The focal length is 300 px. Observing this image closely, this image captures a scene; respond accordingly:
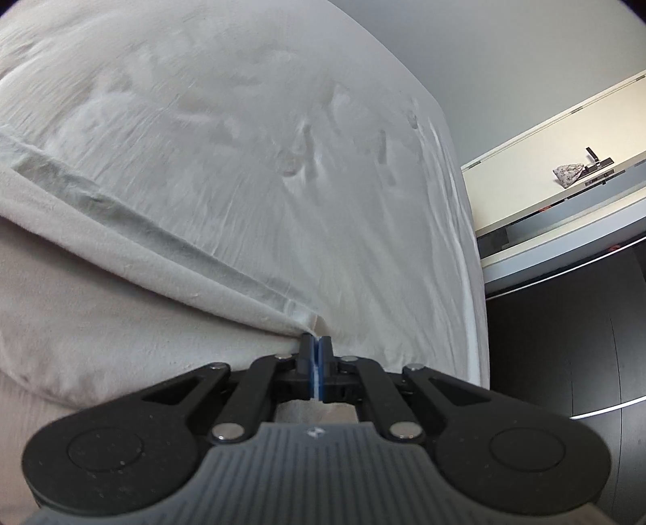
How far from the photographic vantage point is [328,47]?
0.457 m

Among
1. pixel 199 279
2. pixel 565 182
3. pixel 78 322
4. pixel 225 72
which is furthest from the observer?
pixel 565 182

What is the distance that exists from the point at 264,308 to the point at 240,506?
0.191 meters

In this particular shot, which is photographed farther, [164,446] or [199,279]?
[199,279]

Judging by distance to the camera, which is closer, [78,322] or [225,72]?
[78,322]

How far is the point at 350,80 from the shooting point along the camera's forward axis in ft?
1.480

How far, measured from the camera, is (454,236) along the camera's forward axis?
496 mm

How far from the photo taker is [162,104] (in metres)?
0.214

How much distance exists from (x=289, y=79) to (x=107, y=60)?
234 millimetres

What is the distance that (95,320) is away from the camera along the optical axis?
0.474 feet

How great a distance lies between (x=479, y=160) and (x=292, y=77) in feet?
6.273

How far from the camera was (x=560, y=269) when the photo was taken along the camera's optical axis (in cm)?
114.3

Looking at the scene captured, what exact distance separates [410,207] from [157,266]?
1.160 feet

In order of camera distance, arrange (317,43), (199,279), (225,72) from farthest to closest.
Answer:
(317,43) > (225,72) > (199,279)

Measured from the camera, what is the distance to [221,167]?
237 millimetres

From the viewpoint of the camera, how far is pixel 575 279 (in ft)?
3.382

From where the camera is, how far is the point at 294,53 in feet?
1.227

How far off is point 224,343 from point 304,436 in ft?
0.510

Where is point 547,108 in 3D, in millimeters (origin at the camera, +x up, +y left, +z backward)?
(1039, -1473, -1295)

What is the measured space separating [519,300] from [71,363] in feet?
5.344

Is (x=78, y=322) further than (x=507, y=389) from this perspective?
No

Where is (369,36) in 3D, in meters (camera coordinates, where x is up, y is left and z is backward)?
(0.673, -0.146, -0.668)

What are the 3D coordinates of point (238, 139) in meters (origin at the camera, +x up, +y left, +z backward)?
(0.123, 0.076, -0.257)
